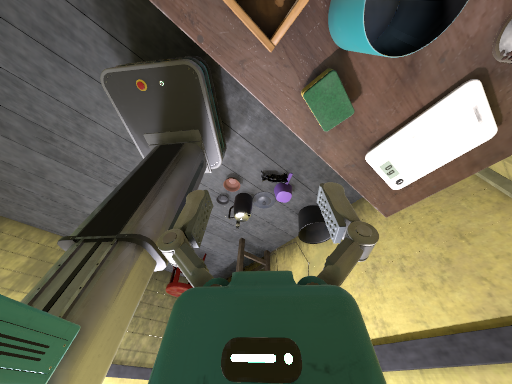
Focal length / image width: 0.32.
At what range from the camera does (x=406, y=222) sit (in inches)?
49.68

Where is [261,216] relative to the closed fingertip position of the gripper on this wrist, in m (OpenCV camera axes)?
(0.051, 0.245, 1.706)

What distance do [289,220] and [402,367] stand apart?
1.181m

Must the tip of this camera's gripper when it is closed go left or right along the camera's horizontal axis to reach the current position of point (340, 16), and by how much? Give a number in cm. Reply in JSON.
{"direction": "right", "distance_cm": 11.0}

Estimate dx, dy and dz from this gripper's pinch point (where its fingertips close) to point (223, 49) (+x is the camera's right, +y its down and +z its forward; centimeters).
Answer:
(-6.2, -25.4, 20.1)

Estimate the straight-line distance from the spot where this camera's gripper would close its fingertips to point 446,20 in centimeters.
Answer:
29.5

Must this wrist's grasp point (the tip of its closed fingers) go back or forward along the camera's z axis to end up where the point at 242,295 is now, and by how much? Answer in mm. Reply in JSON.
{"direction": "back", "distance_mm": 65}

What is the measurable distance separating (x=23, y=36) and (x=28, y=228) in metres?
2.031

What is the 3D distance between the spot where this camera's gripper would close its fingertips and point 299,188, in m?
1.507

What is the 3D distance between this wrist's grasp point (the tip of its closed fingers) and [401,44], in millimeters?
303

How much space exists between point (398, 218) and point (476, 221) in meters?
0.365

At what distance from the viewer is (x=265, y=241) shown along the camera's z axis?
6.907ft

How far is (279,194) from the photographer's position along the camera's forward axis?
1496 millimetres

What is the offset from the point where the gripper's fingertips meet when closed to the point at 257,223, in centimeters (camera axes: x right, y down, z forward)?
(1.1, 32.8, 177.8)

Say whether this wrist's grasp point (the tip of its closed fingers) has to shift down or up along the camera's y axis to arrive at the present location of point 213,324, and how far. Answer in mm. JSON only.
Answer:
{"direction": "down", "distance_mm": 34}

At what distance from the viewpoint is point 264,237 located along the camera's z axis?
2.055 meters

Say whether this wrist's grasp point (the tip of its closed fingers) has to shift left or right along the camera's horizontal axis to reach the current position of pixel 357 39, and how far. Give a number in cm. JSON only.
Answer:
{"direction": "right", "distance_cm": 12.2}

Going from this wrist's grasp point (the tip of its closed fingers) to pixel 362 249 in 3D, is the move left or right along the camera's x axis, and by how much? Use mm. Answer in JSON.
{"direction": "right", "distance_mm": 43}

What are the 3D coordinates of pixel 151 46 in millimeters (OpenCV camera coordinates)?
(-557, -776, 967)

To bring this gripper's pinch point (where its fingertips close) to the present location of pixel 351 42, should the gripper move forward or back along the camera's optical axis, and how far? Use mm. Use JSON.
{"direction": "forward", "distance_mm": 129}
